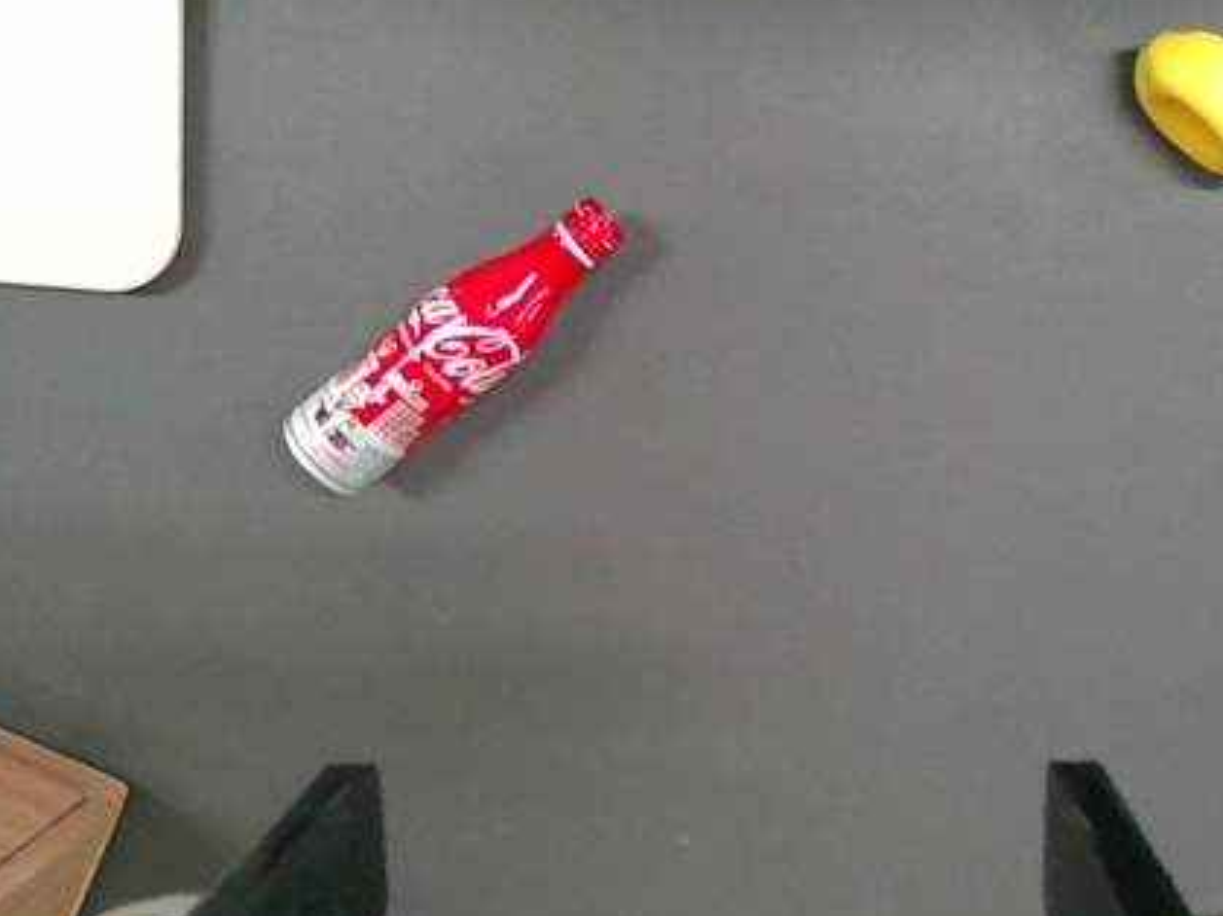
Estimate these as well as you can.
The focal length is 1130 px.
What is the real-world size of the bottle at (448, 357) at its longest (millimeters)?
Answer: 194 mm
How wide is the bottle at (448, 357) where the fingers would close on it (millimeters)?
Answer: 53 mm
